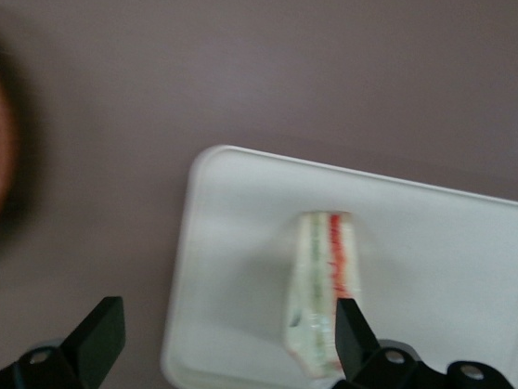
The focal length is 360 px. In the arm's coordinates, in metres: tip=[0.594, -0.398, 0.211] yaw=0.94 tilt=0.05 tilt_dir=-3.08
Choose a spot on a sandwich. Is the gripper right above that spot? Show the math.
Sandwich: at (321, 284)
Going straight down, the gripper lands at: (253, 214)
Gap right in the image ≈ 0.059 m
Gap up in the image ≈ -0.047 m
Image right, in the arm's axes = (cos(yaw), sin(yaw)) = (cos(0.94), sin(0.94)) = (0.590, 0.808)
Image up, in the arm's axes = (-sin(yaw), cos(yaw)) = (-0.808, 0.590)
Move = gap right · image right + gap up · image up = 0.059 · (0.590, 0.808) + (-0.047) · (-0.808, 0.590) = (0.073, 0.020) m
Goal = tip + move = (0.594, -0.398) + (0.073, 0.020) = (0.667, -0.378) m
Distance to move = √(0.073² + 0.020²) = 0.076 m
Lined up (within 0.02 m)? 0.076 ≥ 0.02, so no
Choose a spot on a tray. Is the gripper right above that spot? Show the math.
Tray: at (424, 228)
Going straight down, the gripper lands at: (253, 214)
Gap right in the image ≈ 0.170 m
Gap up in the image ≈ -0.016 m
Image right, in the arm's axes = (cos(yaw), sin(yaw)) = (cos(0.94), sin(0.94)) = (0.590, 0.808)
Image up, in the arm's axes = (-sin(yaw), cos(yaw)) = (-0.808, 0.590)
Move = gap right · image right + gap up · image up = 0.170 · (0.590, 0.808) + (-0.016) · (-0.808, 0.590) = (0.113, 0.128) m
Goal = tip + move = (0.594, -0.398) + (0.113, 0.128) = (0.707, -0.270) m
Distance to move = √(0.113² + 0.128²) = 0.171 m
Lined up (within 0.02 m)? 0.171 ≥ 0.02, so no
